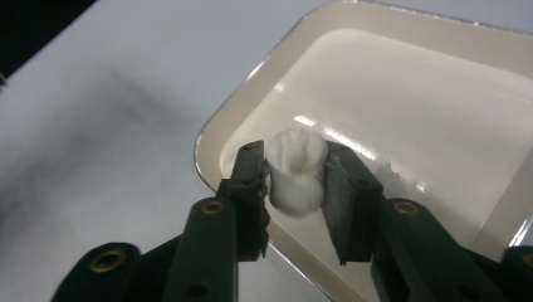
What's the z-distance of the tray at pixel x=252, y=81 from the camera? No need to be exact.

The camera is separated from the tray at pixel x=252, y=81 by 176 millimeters.

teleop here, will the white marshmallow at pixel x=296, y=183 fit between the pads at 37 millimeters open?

yes

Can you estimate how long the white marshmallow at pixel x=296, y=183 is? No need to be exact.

Along its longest axis, the white marshmallow at pixel x=296, y=183 measures 30 millimeters.

